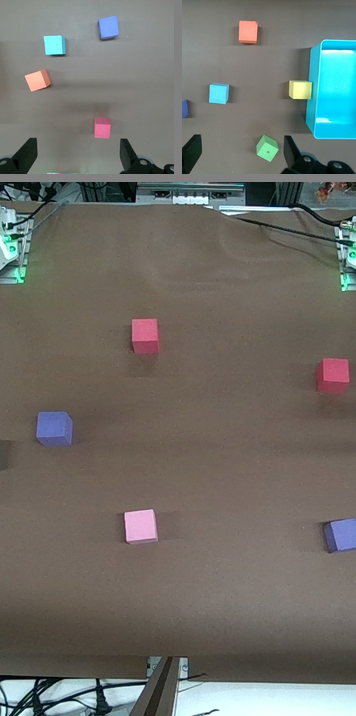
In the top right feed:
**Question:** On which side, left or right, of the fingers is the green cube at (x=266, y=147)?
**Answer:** right

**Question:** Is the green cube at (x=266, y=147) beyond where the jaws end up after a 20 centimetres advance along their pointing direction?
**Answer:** yes

